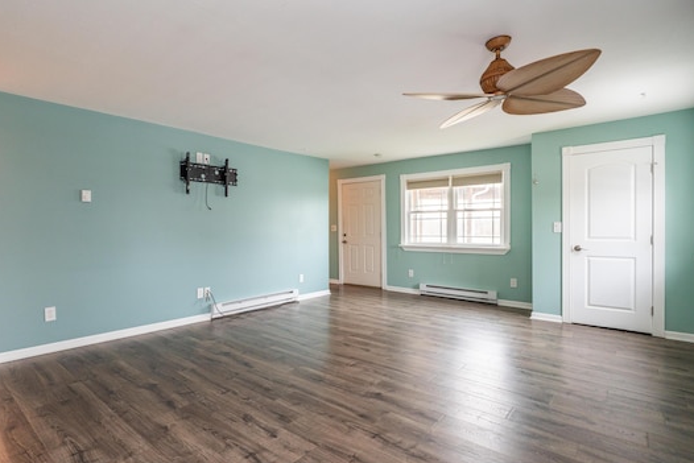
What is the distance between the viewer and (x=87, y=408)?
2.32m

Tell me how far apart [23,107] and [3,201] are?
87cm

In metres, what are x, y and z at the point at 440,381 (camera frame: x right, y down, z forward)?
(0.70, 1.15, 2.80)

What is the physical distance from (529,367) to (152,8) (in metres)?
3.70

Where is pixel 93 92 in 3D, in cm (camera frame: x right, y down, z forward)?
(-227, -123, 311)

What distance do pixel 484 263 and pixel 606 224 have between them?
70.5 inches

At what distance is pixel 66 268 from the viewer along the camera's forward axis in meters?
3.41

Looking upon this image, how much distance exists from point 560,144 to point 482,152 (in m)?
1.34

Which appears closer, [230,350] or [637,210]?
[230,350]

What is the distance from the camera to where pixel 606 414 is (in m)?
2.36

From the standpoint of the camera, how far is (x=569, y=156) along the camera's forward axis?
4495 mm

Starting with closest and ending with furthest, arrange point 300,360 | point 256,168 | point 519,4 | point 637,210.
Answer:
point 519,4
point 300,360
point 637,210
point 256,168

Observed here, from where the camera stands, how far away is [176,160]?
14.1ft

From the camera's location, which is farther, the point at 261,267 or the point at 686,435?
the point at 261,267

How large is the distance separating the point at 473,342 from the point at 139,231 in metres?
3.78

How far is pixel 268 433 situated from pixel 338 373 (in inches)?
36.7

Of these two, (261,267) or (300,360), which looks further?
(261,267)

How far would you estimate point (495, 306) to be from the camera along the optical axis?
550 centimetres

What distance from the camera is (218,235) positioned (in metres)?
4.74

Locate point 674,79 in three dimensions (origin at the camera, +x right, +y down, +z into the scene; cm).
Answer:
(268, -125, 309)

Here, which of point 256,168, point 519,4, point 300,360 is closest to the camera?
point 519,4

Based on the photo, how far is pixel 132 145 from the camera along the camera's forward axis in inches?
154

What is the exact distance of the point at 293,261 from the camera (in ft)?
19.1
